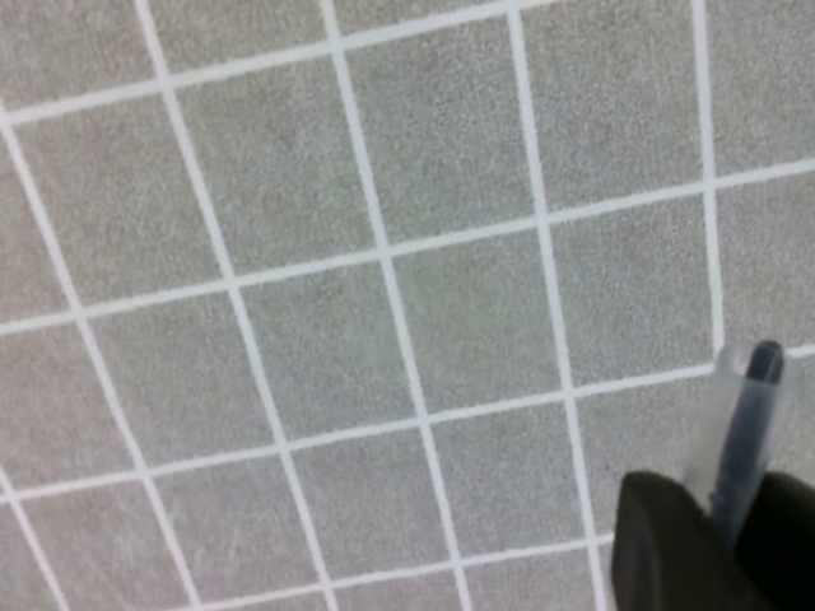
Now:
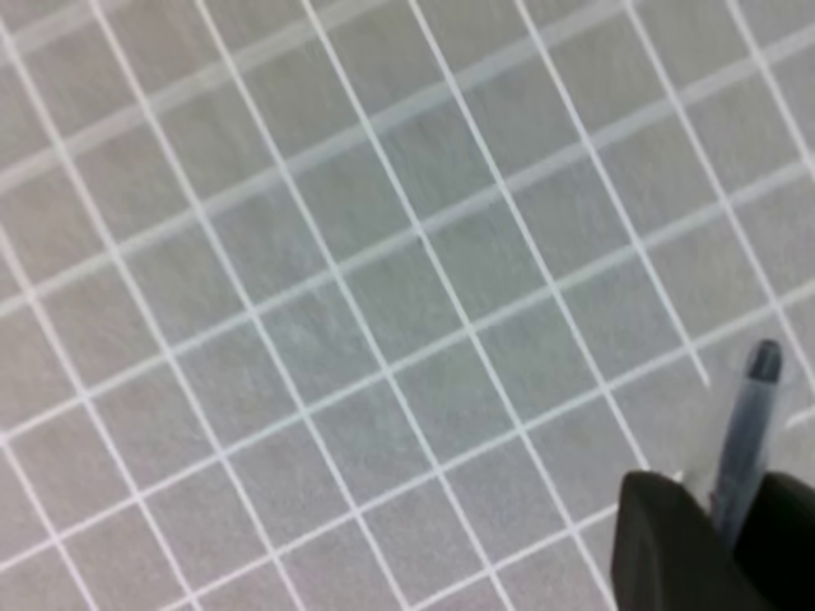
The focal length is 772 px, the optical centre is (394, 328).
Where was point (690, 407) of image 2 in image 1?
out of view
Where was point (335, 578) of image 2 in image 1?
[175, 373]
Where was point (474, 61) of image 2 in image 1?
out of view
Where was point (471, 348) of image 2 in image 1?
[506, 45]
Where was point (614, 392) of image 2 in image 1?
[722, 197]
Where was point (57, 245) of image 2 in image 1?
out of view
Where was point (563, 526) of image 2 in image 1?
[555, 384]
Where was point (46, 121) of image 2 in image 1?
out of view
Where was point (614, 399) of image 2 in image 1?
[717, 208]
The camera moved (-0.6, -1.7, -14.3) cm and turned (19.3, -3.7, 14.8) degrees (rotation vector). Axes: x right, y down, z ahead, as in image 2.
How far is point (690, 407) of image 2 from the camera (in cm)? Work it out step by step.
Match in image 1: out of view, so can't triangulate
Estimated depth: about 32.5 cm
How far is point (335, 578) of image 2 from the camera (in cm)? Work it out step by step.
Match in image 1: (175, 373)
Lens distortion: small
With the camera's turn undone = (175, 373) rotated by (-19.3, 3.7, -14.8) degrees = (266, 699)
Shift in y = 699 - 578 = 121 px
Pixels from centre = 699 - 328 = 371 px
Depth = (focal length * move down - pixels from centre * move ahead) / shift = (772 * (-1.7) - 371 * (-14.3)) / 121 = (-1312.4 - (-5305.3)) / 121 = 3992.9 / 121 = 33.0 cm
